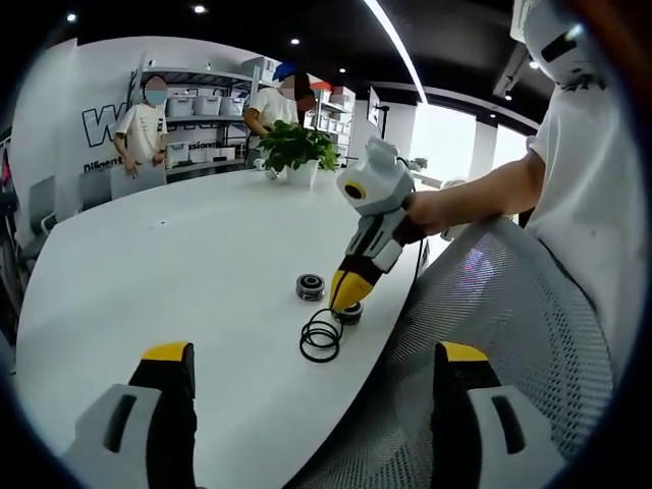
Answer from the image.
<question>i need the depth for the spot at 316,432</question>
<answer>14 cm</answer>
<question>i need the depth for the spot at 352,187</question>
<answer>23 cm</answer>
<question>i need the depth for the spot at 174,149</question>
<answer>173 cm</answer>
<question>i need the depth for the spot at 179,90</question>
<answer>167 cm</answer>
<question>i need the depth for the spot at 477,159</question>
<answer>409 cm</answer>
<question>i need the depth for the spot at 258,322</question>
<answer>25 cm</answer>
